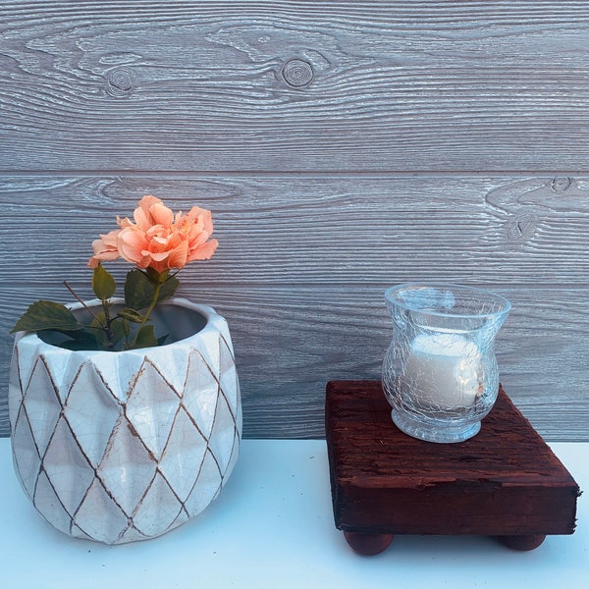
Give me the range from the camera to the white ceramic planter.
about 49.7 centimeters
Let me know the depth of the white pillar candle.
about 53.5 centimeters
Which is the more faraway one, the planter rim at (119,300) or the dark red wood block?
the planter rim
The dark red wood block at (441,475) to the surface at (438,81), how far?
about 27.5 centimeters
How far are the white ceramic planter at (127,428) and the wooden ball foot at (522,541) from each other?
about 25.6 centimeters
